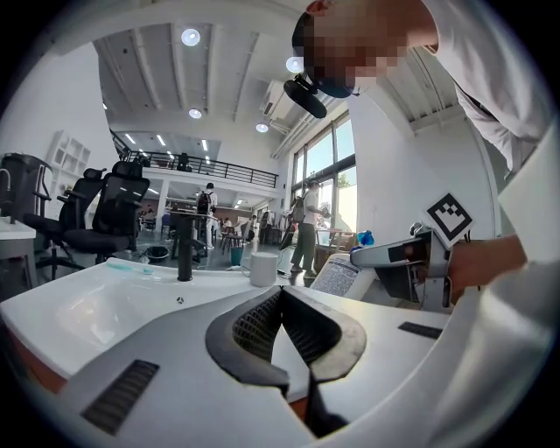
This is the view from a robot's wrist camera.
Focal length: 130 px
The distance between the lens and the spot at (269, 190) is 6.93 meters.
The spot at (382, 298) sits 1.25 meters from the camera.
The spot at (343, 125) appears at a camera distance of 3.59 meters.
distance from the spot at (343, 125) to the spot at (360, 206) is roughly 3.10 meters
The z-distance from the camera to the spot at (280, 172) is 6.97 meters.
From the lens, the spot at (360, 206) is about 2.59 meters away.
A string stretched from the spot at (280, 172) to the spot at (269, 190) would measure 1.15 meters.
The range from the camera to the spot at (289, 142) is 5.67 meters.
